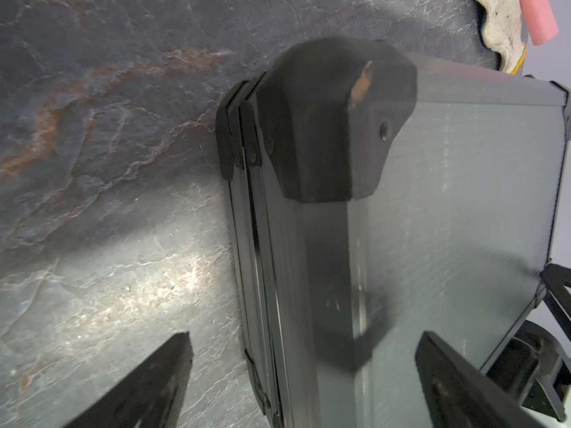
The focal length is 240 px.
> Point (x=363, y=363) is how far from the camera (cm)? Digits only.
9.1
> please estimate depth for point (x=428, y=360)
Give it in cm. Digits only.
9.0
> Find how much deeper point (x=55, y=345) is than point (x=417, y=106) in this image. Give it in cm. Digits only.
4.7
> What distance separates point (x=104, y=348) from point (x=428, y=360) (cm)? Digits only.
17.0
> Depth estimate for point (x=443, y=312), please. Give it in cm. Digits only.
12.3
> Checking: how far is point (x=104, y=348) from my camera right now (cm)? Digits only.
14.5
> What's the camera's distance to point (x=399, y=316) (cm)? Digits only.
10.0
